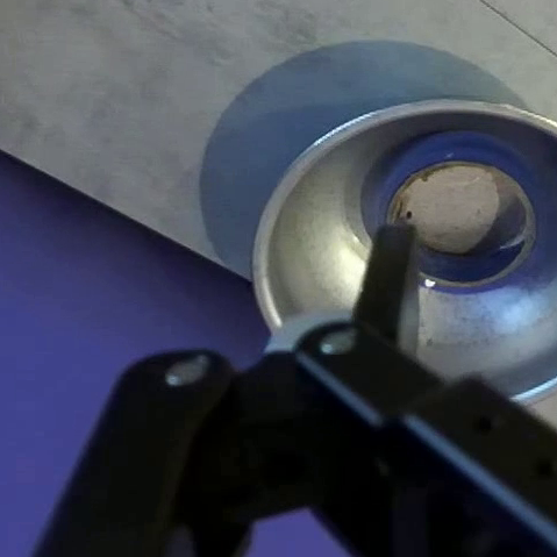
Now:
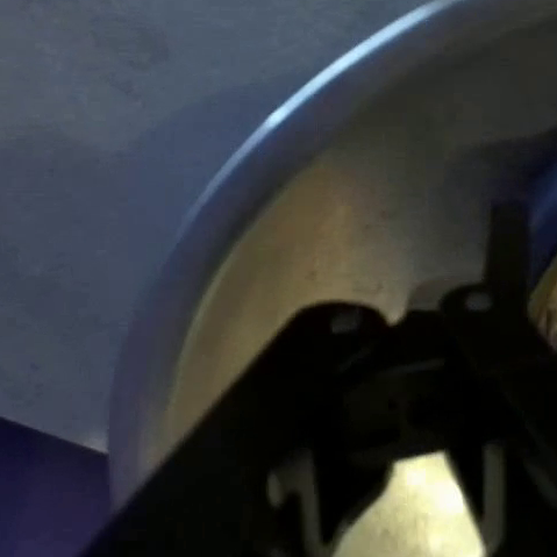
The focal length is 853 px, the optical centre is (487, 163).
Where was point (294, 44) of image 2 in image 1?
[312, 92]
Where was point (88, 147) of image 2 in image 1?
[223, 121]
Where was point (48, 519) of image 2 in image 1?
[171, 277]
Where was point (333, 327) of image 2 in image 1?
on the gripper
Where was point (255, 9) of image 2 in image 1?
[299, 78]
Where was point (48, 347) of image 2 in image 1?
[185, 201]
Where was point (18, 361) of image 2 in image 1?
[170, 205]
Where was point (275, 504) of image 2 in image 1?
on the gripper
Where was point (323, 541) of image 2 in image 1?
on the gripper
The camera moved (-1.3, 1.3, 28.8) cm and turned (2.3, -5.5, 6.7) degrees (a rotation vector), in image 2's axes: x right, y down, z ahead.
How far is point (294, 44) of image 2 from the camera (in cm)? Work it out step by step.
In image 1: (312, 92)
Lens distortion: small
With the camera's turn undone = (312, 92) rotated by (-2.3, 5.5, -6.7) degrees = (391, 143)
Parallax in y = 143 - 44 = 99 px
Pixels from centre = 143 - 163 = -20 px
Depth = (focal length * move down - pixels from centre * move ahead) / parallax = (853 * 1.3 - (-20) * 28.8) / 99 = (1108.9 - (-576)) / 99 = 1684.9 / 99 = 17.0 cm
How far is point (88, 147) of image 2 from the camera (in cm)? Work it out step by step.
In image 1: (223, 121)
Lens distortion: small
With the camera's turn undone = (223, 121) rotated by (-2.3, 5.5, -6.7) degrees = (309, 181)
Parallax in x = 309 - 88 = 221 px
Pixels from centre = 309 - 487 = -178 px
Depth = (focal length * move right - pixels from centre * move ahead) / parallax = (853 * (-1.3) - (-178) * 28.8) / 221 = (-1108.9 - (-5126.4)) / 221 = 4017.5 / 221 = 18.2 cm
